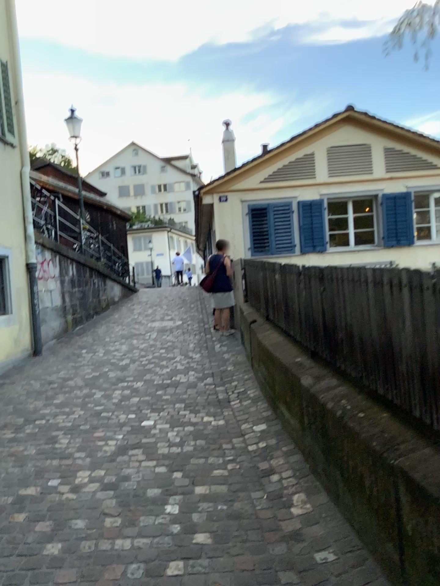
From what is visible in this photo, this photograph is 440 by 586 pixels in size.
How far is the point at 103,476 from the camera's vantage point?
313 cm

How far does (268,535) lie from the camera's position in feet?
7.90

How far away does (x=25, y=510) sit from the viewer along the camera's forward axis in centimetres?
273

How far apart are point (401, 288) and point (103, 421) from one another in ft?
10.1

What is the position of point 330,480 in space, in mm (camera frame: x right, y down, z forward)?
(594, 1040, 2600)

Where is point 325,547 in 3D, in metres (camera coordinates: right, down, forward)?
(0.49, 1.21, 2.25)

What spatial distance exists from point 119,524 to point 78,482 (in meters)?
0.60

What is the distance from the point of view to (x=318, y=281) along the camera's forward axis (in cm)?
299

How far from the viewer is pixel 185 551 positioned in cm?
231

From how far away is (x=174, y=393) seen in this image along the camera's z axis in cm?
491

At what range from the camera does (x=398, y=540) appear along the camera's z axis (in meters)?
1.81

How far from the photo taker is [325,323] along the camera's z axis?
2.92m

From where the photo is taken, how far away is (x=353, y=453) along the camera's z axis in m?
2.18

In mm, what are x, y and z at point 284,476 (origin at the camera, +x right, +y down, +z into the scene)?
(401, 1167, 2986)

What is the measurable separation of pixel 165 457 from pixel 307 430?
103cm
